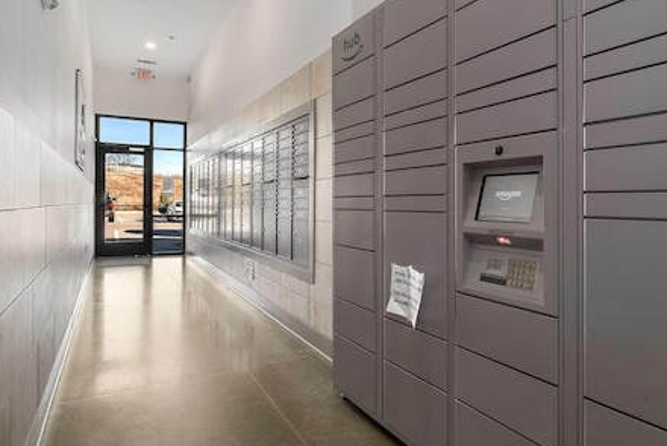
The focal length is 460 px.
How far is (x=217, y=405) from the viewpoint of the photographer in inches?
103

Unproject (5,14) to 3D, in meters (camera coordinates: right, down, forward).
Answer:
(-1.16, -0.74, 1.59)

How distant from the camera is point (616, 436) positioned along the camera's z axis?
1.27 m

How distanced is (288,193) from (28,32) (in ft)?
7.89

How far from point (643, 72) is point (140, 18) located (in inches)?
283

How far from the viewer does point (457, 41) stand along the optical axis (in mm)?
1752

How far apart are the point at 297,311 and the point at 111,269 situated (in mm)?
5076

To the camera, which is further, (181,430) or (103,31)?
(103,31)

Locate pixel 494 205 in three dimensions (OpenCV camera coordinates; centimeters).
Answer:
(60, -7, 168)

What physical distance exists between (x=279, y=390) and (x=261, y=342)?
1026 mm

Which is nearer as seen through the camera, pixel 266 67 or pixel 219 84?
pixel 266 67

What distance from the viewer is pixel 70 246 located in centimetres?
403

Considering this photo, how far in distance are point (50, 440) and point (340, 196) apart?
1.86 meters

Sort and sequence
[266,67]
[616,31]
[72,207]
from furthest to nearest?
[266,67] > [72,207] > [616,31]

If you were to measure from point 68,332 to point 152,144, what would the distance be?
6.64 m

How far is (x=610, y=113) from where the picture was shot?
1.23 metres

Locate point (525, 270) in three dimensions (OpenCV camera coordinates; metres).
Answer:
(0.66, 0.16, 1.58)

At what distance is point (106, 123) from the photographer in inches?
366

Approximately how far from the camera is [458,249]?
1790mm

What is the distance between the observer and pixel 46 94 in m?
2.53

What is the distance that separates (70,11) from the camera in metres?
3.91

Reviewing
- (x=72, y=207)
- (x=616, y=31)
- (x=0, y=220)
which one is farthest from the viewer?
(x=72, y=207)

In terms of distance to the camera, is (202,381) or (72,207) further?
(72,207)
